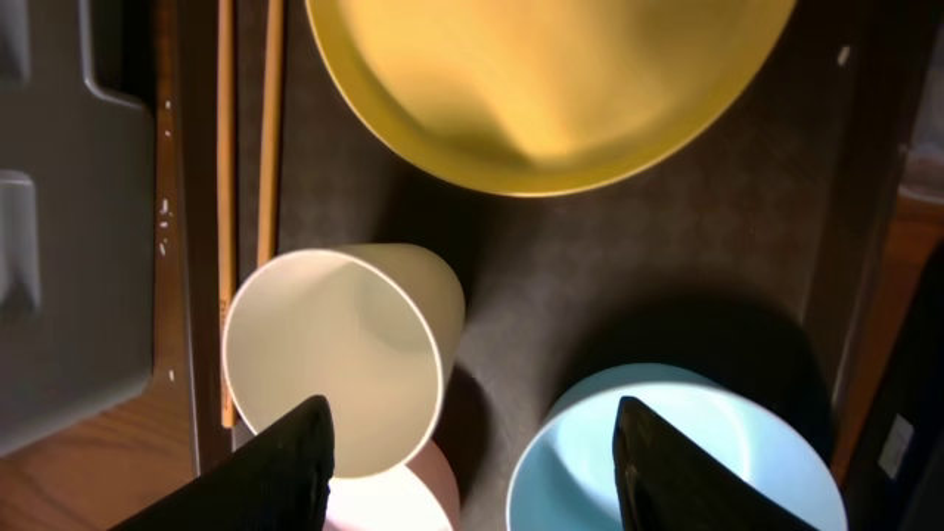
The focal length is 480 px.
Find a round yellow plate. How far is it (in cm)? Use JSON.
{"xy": [533, 96], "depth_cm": 20.2}
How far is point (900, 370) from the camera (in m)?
0.194
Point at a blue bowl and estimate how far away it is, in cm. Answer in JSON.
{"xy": [562, 493], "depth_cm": 22.3}
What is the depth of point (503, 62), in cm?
20.1
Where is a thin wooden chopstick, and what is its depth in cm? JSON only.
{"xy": [224, 46], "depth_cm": 22.5}
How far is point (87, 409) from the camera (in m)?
0.241
